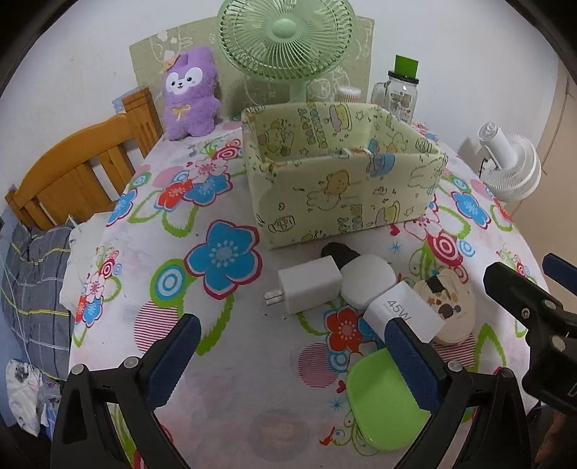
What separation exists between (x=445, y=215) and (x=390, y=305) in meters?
0.195

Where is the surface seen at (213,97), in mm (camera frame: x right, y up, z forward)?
(-168, 334, 373)

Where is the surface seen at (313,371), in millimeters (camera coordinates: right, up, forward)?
(18, -94, 158)

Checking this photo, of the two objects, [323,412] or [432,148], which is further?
[432,148]

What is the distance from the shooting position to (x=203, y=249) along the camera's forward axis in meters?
0.228

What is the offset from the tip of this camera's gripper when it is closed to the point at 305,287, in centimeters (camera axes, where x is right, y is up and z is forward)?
(1.1, 0.9, 3.0)

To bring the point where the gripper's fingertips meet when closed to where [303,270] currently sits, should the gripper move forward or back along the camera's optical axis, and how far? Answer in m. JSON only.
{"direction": "forward", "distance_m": 0.039}

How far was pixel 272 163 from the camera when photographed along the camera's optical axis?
144 mm

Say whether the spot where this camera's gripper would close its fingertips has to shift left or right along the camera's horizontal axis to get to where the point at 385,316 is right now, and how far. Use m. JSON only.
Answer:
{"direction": "right", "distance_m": 0.071}

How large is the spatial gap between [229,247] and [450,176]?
0.395 metres

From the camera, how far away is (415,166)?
0.556 feet

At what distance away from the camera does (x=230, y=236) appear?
0.239 meters

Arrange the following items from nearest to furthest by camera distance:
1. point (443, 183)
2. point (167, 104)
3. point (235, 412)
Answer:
point (235, 412) → point (443, 183) → point (167, 104)

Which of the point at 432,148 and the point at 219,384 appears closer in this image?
the point at 219,384

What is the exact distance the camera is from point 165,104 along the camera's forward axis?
1.144 feet

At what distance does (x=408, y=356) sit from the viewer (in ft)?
0.266

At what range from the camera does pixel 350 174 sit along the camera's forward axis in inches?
6.25

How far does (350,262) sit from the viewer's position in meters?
0.198

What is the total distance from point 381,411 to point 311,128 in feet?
1.060

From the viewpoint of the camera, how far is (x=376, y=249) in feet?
0.735

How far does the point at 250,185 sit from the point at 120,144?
0.585 meters

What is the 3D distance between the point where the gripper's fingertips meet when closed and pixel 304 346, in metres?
0.059

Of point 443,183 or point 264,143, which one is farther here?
point 443,183

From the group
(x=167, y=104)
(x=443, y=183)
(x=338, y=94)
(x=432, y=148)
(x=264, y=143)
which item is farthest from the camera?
(x=338, y=94)

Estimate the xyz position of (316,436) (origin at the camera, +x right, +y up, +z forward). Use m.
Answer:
(0.019, -0.141, 0.125)

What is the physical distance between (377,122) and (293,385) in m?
0.335

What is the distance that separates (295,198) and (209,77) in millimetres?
403
